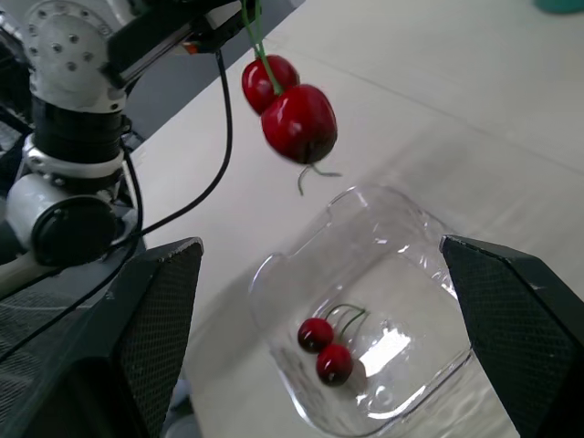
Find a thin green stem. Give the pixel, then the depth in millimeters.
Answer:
(257,51), 166 millimeters

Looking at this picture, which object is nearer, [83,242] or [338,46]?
[83,242]

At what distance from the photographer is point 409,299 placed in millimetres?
294

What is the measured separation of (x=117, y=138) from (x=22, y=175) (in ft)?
0.254

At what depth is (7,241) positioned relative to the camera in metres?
0.268

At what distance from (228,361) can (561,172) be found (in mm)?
336

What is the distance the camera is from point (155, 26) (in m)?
0.153

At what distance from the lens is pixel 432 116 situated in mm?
389

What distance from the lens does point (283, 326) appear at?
1.104 feet

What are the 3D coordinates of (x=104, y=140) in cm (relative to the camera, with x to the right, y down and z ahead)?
(-14.2, -5.9, 26.5)

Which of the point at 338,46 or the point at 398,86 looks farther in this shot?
the point at 338,46

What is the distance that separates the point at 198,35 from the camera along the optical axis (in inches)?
6.74

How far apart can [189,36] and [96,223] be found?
17.9cm

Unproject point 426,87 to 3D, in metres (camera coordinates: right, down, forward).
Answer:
(0.158, -0.158, 0.419)

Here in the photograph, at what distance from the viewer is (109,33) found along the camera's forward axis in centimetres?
21.6

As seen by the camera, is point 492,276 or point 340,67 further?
point 340,67

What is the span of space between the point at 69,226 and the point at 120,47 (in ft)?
0.558

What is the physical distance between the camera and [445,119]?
379 mm
